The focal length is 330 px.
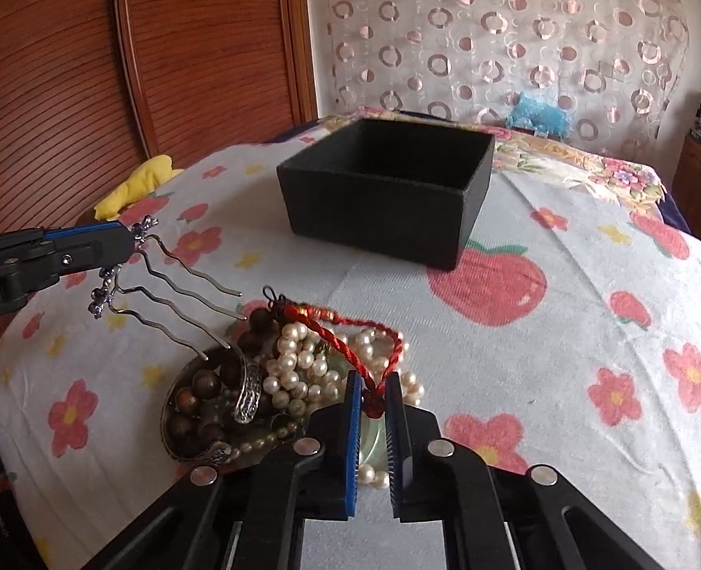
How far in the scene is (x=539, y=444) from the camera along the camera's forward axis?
117 mm

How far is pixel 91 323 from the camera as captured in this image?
0.673 ft

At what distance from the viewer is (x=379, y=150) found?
0.968 ft

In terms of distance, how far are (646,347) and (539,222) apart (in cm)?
13.5

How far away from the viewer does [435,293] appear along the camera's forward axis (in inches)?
7.56

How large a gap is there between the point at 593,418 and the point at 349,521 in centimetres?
12.2

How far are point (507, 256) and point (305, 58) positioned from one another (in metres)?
2.31

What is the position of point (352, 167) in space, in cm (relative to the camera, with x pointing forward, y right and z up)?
(29.2, 0.1, 10.8)

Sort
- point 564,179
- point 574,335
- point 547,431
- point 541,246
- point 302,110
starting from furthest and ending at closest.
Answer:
point 302,110 → point 564,179 → point 541,246 → point 574,335 → point 547,431

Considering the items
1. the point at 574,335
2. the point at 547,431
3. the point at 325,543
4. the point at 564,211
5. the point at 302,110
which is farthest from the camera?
the point at 302,110

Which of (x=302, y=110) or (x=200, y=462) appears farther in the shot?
(x=302, y=110)

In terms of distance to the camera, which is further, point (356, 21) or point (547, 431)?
point (356, 21)

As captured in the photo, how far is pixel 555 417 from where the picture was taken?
0.12m

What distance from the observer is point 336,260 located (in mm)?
224

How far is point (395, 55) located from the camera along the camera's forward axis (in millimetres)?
1731

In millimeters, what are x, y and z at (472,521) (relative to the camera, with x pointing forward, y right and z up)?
(49, 23, -45)

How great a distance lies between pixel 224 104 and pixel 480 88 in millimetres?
1502

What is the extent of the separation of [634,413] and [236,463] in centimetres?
19.4

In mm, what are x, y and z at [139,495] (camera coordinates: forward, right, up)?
(113, -106, -100)

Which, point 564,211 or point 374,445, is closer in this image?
point 374,445

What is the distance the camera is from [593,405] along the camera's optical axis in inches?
4.86

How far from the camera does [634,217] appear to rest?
0.24 m

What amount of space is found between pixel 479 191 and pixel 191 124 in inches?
38.48
